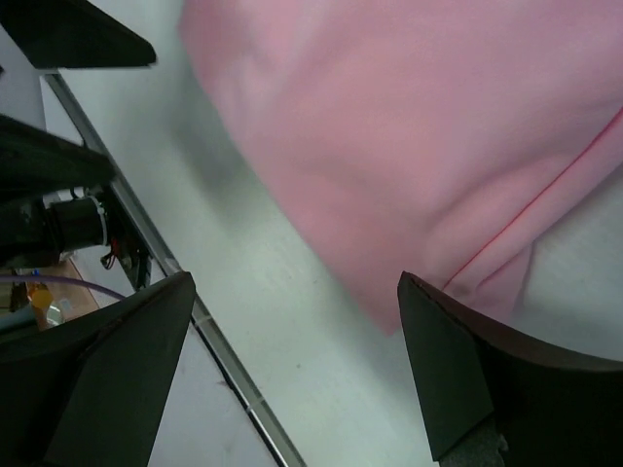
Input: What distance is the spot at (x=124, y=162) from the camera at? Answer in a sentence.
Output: The spot at (x=124, y=162) appears at a camera distance of 0.429 meters.
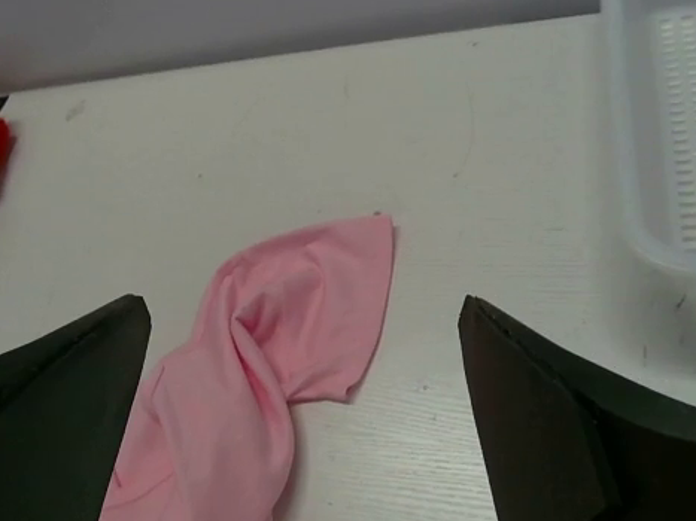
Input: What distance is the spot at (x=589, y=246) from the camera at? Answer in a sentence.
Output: The spot at (x=589, y=246) appears at a camera distance of 0.426 meters.
